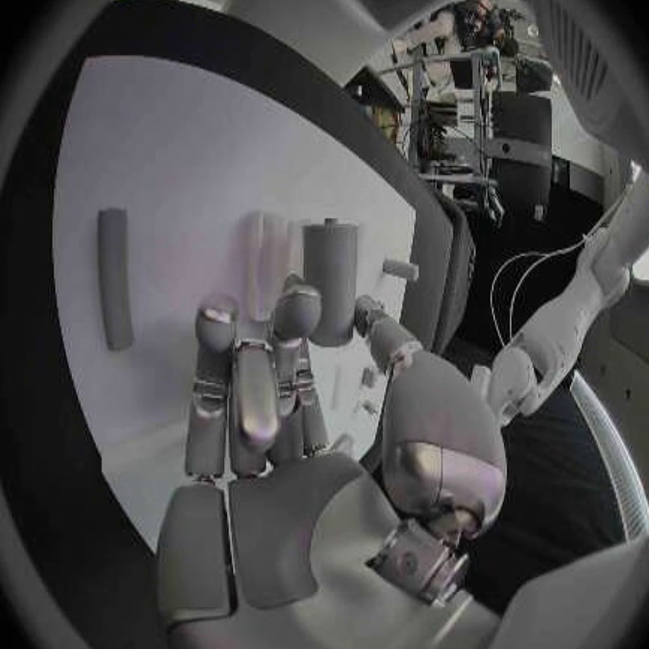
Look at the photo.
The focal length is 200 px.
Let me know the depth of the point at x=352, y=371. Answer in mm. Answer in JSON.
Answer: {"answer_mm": 244}
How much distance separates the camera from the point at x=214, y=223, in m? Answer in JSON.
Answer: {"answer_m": 0.099}
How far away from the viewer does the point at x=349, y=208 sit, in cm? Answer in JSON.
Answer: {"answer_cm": 17.4}
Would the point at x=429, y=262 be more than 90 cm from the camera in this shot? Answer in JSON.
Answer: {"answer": false}
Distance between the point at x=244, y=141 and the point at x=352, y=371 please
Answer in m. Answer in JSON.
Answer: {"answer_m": 0.215}
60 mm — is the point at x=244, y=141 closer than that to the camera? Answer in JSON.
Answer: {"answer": false}
